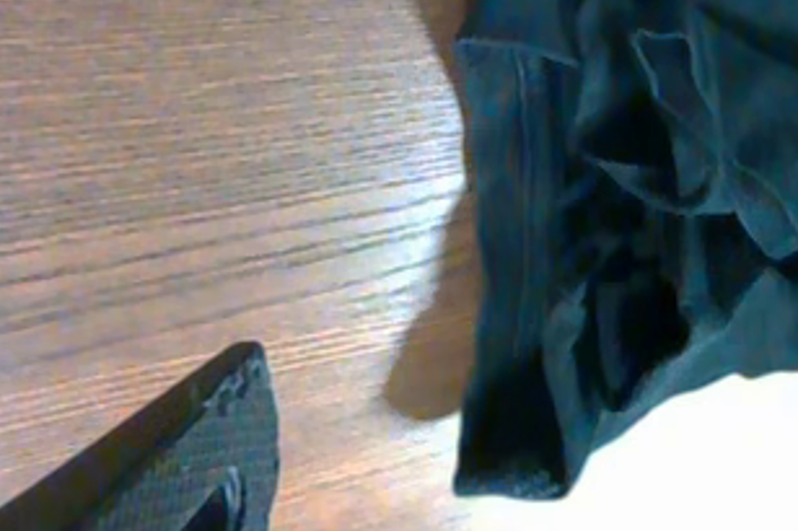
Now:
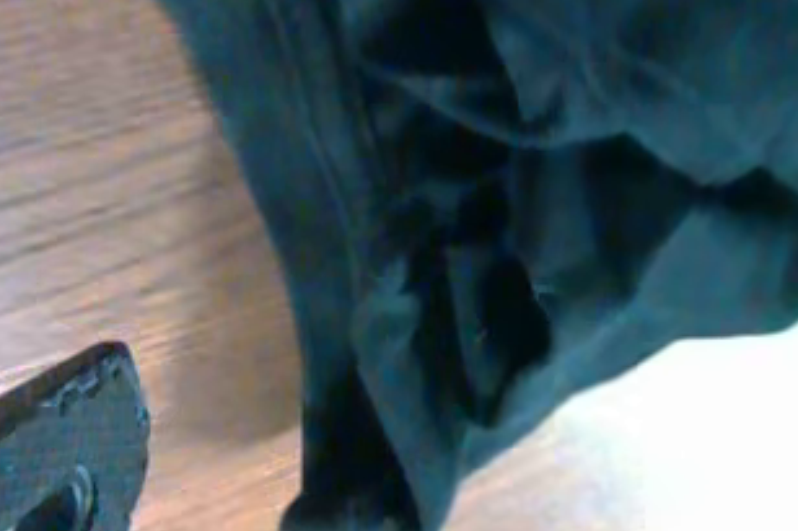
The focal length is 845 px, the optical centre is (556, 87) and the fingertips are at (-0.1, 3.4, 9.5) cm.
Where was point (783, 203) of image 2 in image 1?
out of view
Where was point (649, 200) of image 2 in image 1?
[737, 261]
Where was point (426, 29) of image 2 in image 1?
[620, 135]
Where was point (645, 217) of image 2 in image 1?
[735, 272]
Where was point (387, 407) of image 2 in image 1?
[557, 388]
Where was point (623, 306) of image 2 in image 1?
[721, 328]
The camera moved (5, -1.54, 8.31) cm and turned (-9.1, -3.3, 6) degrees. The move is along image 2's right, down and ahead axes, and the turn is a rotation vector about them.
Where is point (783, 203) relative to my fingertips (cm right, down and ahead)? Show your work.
In image 1: out of view, so can't triangulate
Estimated depth: about 16.8 cm
Right of the camera = (x - centre x) * depth / focal length = (783 - 556) * 16.8 / 845 = 4.5 cm
Down from the camera = (y - centre y) * depth / focal length = (203 - 87) * 16.8 / 845 = 2.3 cm
From the fingertips = (right, down, depth) - fingertips = (4.5, 2.3, 16.8) - (-0.1, 3.4, 9.5) = (4.6, -1.1, 7.3) cm
Would the fingertips close on that exact spot? no
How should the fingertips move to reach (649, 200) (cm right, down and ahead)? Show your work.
In image 1: (737, 261)
Lens distortion: small
With the camera's turn undone = (737, 261) rotated by (9.1, 3.3, -6) degrees = (795, 104)
Parallax in x = 795 - 649 = 146 px
Pixels from centre = 795 - 556 = 239 px
Depth = (focal length * move right - pixels from centre * move ahead) / parallax = (845 * 5 - 239 * 8.31) / 146 = (4225 - 1986.09) / 146 = 2238.91 / 146 = 15.3 cm
Right of the camera = (x - centre x) * depth / focal length = (649 - 556) * 15.3 / 845 = 1.7 cm
Down from the camera = (y - centre y) * depth / focal length = (200 - 87) * 15.3 / 845 = 2.0 cm
From the fingertips = (right, down, depth) - fingertips = (1.7, 2.0, 15.3) - (-0.1, 3.4, 9.5) = (1.8, -1.4, 5.8) cm
Would the fingertips close on that exact spot? no
